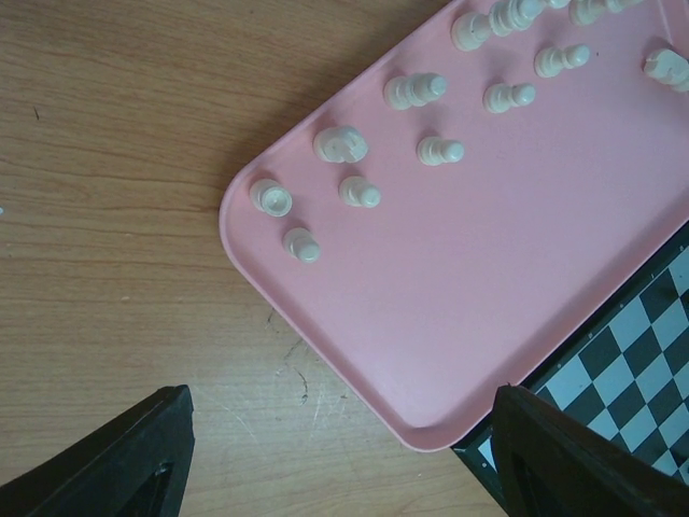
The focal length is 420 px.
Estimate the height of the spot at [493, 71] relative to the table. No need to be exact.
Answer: 0 in.
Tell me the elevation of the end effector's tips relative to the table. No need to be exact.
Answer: 5 in.
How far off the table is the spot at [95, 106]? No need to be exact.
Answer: 0 in.
